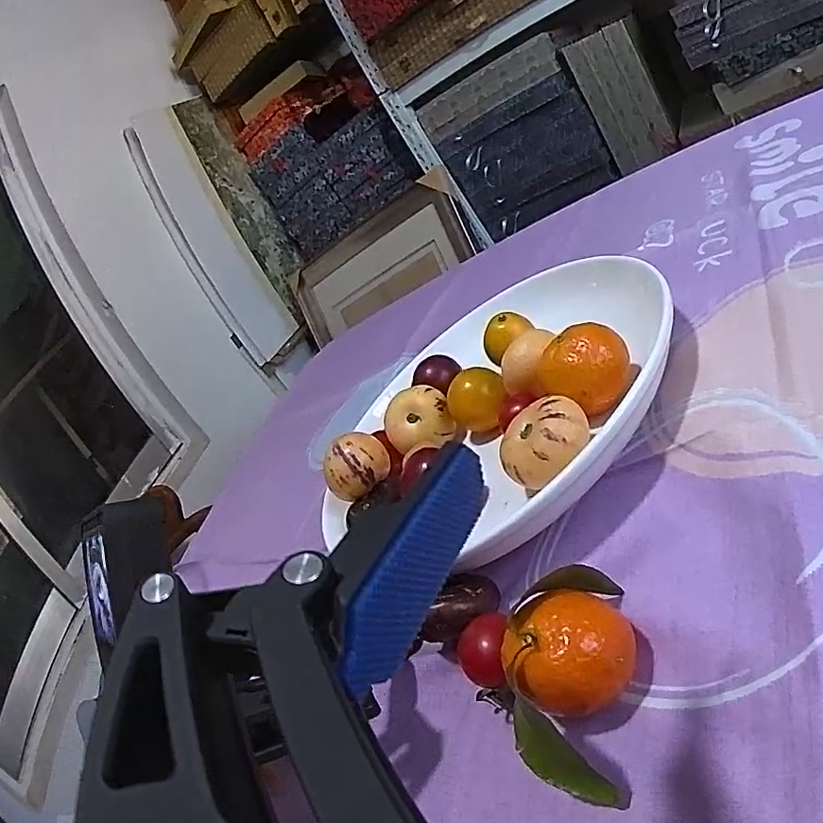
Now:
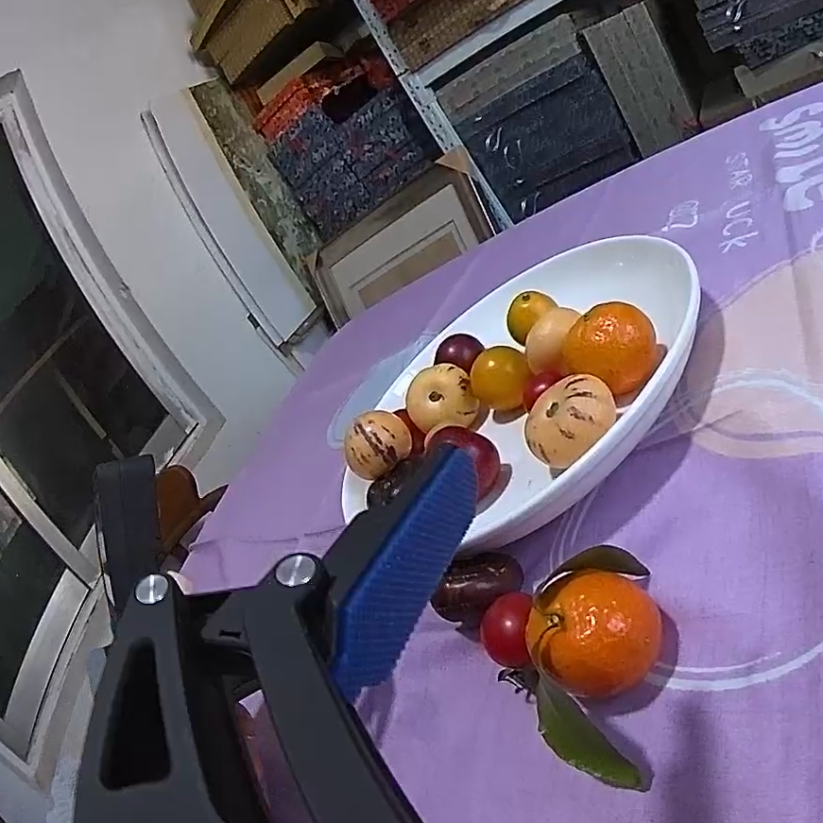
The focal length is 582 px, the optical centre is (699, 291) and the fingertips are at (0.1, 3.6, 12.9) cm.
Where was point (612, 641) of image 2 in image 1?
[586, 661]
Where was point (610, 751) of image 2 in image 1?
[587, 770]
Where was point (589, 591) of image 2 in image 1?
[562, 610]
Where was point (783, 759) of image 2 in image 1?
[758, 774]
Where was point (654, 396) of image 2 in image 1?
[627, 416]
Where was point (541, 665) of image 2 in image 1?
[516, 685]
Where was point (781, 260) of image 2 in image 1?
[755, 278]
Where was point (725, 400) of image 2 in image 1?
[698, 420]
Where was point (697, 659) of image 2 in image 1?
[671, 677]
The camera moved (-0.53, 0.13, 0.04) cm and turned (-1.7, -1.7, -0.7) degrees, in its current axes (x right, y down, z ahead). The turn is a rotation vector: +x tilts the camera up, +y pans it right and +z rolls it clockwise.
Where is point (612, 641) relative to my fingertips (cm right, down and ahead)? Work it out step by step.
Match in image 1: (586, 661)
Lens distortion: too large to triangulate
Depth by eye ≈ 15.5 cm
Right of the camera ≈ -2.7 cm
Down from the camera ≈ 10.8 cm
From the fingertips = (right, down, depth) - fingertips = (-2.7, 10.8, 15.5) - (0.1, 3.6, 12.9) = (-2.8, 7.2, 2.6) cm
Between the fingers? no
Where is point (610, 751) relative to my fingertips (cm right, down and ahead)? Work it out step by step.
Match in image 1: (587, 770)
Lens distortion: too large to triangulate
Depth by eye ≈ 12.8 cm
Right of the camera ≈ -2.6 cm
Down from the camera ≈ 13.4 cm
From the fingertips = (right, down, depth) - fingertips = (-2.6, 13.4, 12.8) - (0.1, 3.6, 12.9) = (-2.7, 9.8, -0.1) cm
Between the fingers? no
